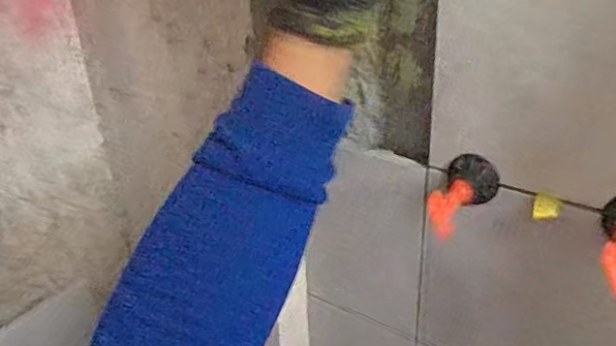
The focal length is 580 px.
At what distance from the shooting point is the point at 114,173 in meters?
0.518

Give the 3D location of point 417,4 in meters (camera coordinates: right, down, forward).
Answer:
(0.068, -0.104, 0.355)

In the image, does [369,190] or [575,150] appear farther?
[369,190]

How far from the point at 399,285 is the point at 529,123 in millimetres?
174

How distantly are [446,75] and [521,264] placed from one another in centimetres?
12.6

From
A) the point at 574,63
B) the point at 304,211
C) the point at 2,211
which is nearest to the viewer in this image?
the point at 574,63

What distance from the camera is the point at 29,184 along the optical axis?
470mm

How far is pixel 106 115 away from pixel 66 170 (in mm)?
55

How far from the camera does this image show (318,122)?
0.328 m

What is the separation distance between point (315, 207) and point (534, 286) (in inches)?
5.67

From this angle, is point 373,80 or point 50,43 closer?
point 373,80

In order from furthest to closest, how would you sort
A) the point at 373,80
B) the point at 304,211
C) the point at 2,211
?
the point at 2,211 → the point at 373,80 → the point at 304,211

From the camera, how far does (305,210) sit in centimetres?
34.3

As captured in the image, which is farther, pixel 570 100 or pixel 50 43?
pixel 50 43

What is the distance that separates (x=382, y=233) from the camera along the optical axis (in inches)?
16.56

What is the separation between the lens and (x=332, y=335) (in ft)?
1.647

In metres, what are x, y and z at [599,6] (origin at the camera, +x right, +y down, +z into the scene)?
(0.141, -0.081, 0.272)

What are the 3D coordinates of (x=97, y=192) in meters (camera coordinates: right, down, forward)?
(-0.182, 0.017, 0.512)

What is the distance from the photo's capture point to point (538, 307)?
35.2 cm

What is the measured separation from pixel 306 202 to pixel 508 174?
0.394 ft

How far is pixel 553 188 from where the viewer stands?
0.317 meters

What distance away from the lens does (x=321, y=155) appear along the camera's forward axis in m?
0.337

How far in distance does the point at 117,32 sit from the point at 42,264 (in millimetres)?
206
